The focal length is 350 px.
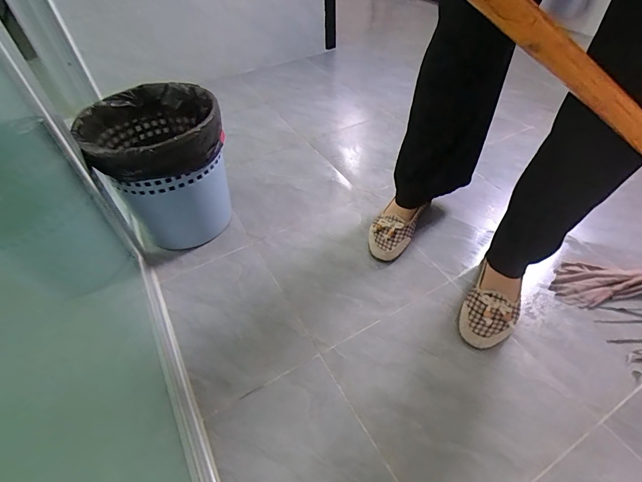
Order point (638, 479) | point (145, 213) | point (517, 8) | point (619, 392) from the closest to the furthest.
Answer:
point (517, 8), point (638, 479), point (619, 392), point (145, 213)

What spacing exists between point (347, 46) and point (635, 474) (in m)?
1.665

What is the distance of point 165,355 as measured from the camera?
607mm

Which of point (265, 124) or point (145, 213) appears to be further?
point (265, 124)

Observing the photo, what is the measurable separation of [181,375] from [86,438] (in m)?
0.240

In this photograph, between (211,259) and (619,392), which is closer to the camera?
(619,392)

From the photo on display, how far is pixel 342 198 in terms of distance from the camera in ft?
2.966

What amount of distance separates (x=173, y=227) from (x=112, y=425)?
0.400 m

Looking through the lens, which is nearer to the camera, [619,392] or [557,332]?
[619,392]

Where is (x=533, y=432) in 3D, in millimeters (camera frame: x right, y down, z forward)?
(307, 277, 507)

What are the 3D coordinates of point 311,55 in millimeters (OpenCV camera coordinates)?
(-42, -824, 1557)

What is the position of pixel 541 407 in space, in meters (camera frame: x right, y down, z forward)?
(0.333, 0.253, 0.532)

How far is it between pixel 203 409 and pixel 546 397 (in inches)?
20.97

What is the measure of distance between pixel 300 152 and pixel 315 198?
0.214 meters

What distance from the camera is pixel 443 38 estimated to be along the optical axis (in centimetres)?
61.2

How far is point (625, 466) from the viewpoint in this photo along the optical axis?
0.469 m

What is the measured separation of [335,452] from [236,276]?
0.379m

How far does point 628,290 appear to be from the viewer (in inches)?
25.92

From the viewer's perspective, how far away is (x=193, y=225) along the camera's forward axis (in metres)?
0.778

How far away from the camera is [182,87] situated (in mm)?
758

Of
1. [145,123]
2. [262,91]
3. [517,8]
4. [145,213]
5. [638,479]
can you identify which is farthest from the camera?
[262,91]

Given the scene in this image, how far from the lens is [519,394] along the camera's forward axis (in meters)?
0.547

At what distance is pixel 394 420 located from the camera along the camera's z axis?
52.5 cm
